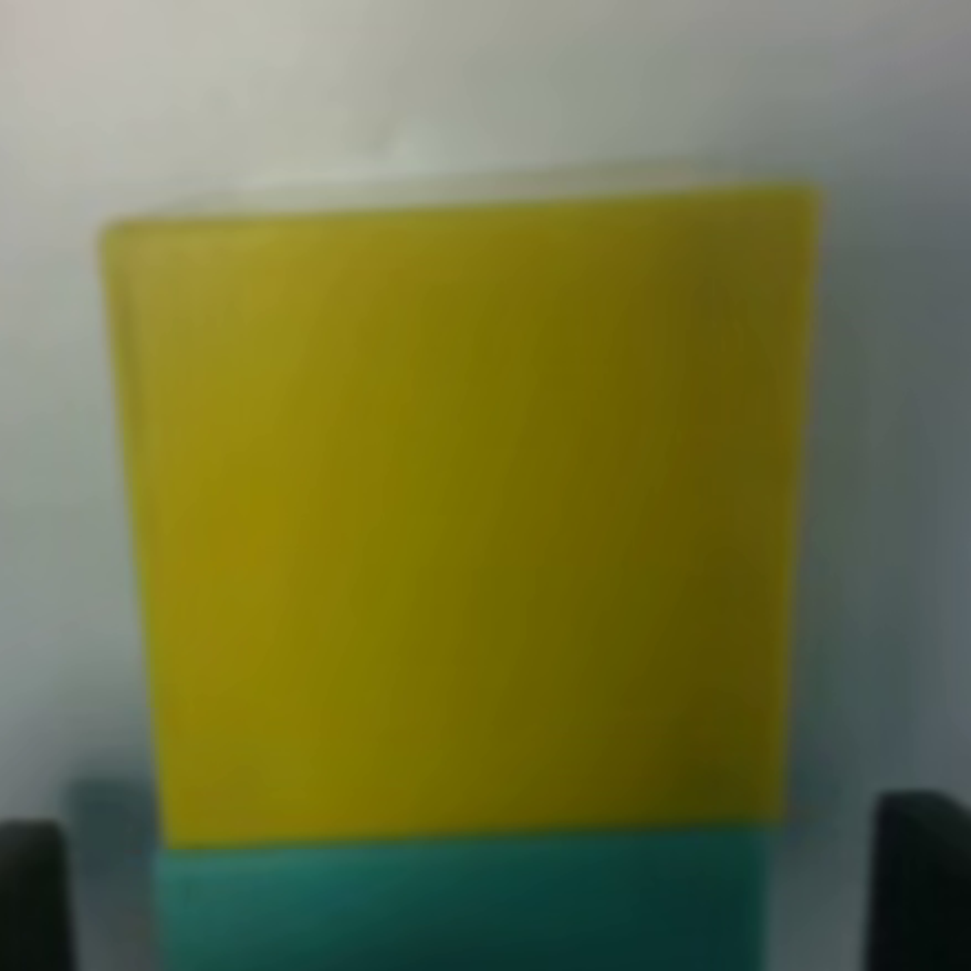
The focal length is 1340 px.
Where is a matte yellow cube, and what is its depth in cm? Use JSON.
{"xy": [463, 458], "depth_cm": 8.5}
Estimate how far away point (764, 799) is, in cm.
9.3
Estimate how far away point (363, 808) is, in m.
0.092
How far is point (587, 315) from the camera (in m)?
0.082
